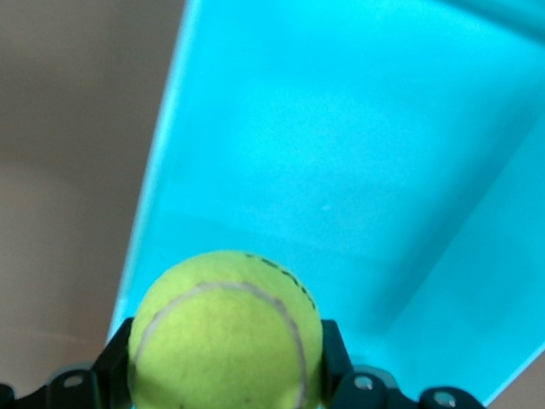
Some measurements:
(1) Give me the range from the camera to the point at x=346, y=18. [centimetres] Use a full sentence.
Solution: The camera is separated from the point at x=346, y=18 by 23.8 centimeters.
(2) the point at x=304, y=370 or the point at x=524, y=43 nearer to camera
Use a full sentence.
Solution: The point at x=304, y=370 and the point at x=524, y=43 differ in depth, and the closer of them is the point at x=304, y=370.
(3) Along the viewing direction, how far away is the point at x=31, y=173 in centimetres? Use a full sentence.
Solution: From where the picture was taken, the point at x=31, y=173 is about 26.9 centimeters away.
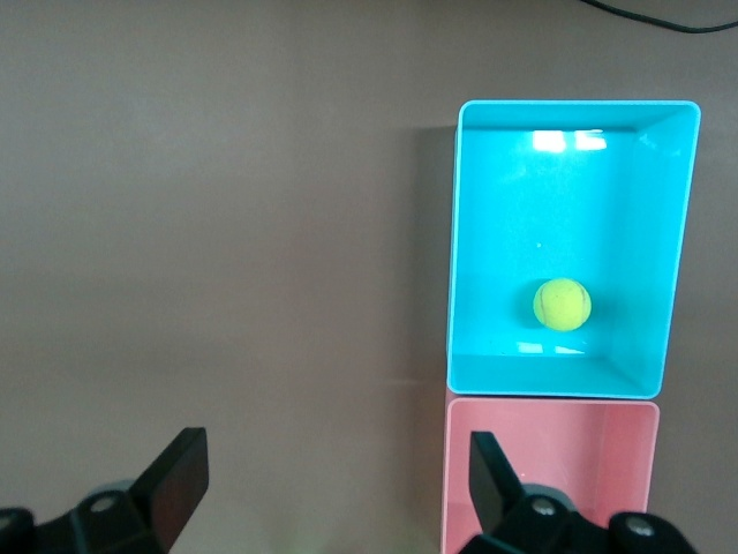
(4) Give me the range from the camera to the point at x=183, y=211. [centimetres] Use a full sentence.
Solution: The camera is separated from the point at x=183, y=211 by 58.4 centimeters.
(5) the point at x=533, y=66 or the point at x=709, y=451 nearer to camera
Use a full sentence.
Solution: The point at x=533, y=66 and the point at x=709, y=451 differ in depth, and the closer of them is the point at x=533, y=66.
(6) Along the viewing direction, how far away is the point at x=645, y=24 in centimetres? Use a full sentence.
Solution: From where the picture was taken, the point at x=645, y=24 is about 51.2 centimeters away.
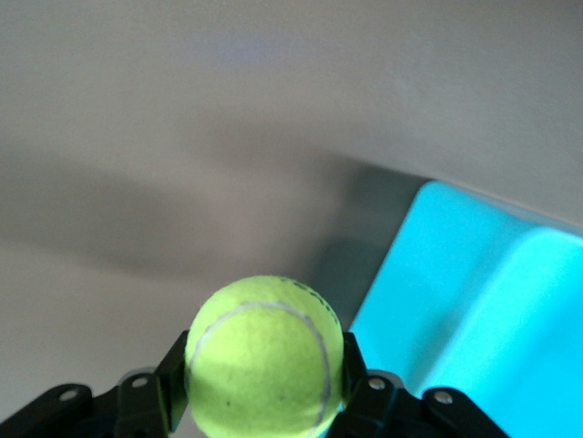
(7) Give me the range from the camera to the point at x=56, y=46. [centimetres] Use a full sentence.
Solution: The camera is separated from the point at x=56, y=46 by 16.9 centimeters.
(8) the point at x=255, y=31 or the point at x=347, y=335 nearer to camera
Use a full sentence.
Solution: The point at x=255, y=31 and the point at x=347, y=335 differ in depth, and the closer of them is the point at x=347, y=335.
(9) Along the viewing direction, how far away is the point at x=278, y=69 in centimetres? Use a full sentence.
Solution: From where the picture was taken, the point at x=278, y=69 is about 19.0 centimeters away.
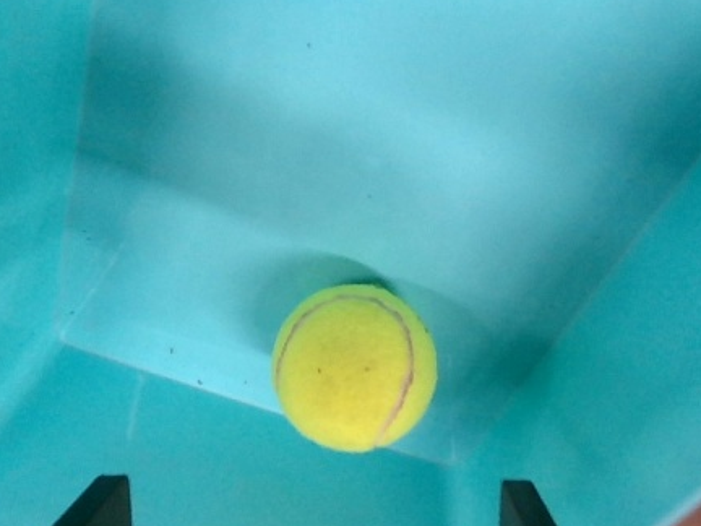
(10) Give me the range from the camera to the point at x=140, y=172. [centimetres] Use a full sentence.
Solution: The camera is separated from the point at x=140, y=172 by 23.9 centimeters.
(11) the point at x=544, y=400 or the point at x=693, y=73 nearer to camera
Use a full sentence.
Solution: The point at x=544, y=400 and the point at x=693, y=73 differ in depth, and the closer of them is the point at x=693, y=73.
(12) Along the viewing direction, how far away is the point at x=682, y=51 in centimetres? Use a full sentence.
Solution: From where the picture was taken, the point at x=682, y=51 is about 19.3 centimeters away.
